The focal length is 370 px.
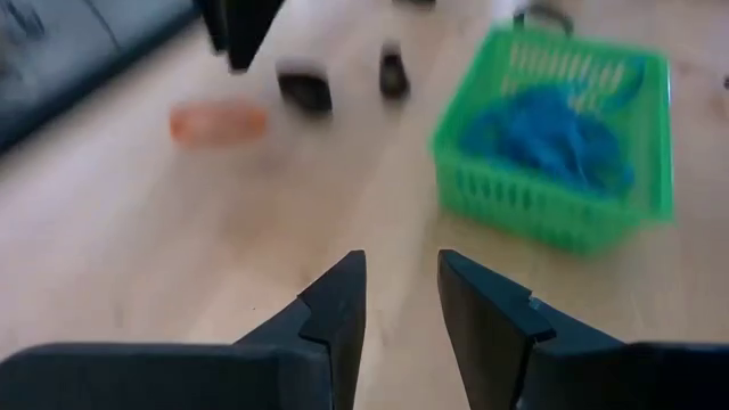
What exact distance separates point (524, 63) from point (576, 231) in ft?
0.470

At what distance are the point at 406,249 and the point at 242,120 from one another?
6.90 inches

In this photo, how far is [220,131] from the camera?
28.9cm

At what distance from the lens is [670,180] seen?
170 mm

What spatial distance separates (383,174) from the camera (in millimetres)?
255

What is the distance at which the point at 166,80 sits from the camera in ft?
1.103

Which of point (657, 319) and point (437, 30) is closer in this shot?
point (657, 319)

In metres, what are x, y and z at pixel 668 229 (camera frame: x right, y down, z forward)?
(0.183, 0.013, 0.222)

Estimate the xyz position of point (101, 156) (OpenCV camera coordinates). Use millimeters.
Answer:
(-199, -39, 274)

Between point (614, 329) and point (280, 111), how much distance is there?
269 mm

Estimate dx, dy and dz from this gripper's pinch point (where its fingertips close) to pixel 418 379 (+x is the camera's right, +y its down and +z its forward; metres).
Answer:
(0.014, 0.061, 0.063)

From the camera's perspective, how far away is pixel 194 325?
0.627 ft

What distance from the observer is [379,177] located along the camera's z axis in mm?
254

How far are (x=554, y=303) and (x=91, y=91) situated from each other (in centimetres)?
38.7

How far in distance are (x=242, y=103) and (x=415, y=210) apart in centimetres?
18.0

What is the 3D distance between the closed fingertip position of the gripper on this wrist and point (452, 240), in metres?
0.118

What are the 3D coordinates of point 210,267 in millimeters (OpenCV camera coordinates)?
(-91, 34, 213)

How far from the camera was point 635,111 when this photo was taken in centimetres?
23.7

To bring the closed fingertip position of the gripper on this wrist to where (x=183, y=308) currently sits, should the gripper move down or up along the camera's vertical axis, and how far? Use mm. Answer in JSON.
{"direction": "down", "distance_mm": 34}

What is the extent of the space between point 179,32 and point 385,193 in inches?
11.84

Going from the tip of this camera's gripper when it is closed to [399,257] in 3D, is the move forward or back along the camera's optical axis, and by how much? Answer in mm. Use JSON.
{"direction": "forward", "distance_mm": 104}

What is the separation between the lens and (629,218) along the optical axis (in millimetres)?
165

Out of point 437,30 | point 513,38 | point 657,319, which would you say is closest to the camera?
point 657,319

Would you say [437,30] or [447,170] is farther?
[437,30]

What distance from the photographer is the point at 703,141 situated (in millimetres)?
269

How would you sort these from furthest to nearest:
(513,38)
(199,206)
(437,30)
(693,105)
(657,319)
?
(437,30)
(693,105)
(513,38)
(199,206)
(657,319)
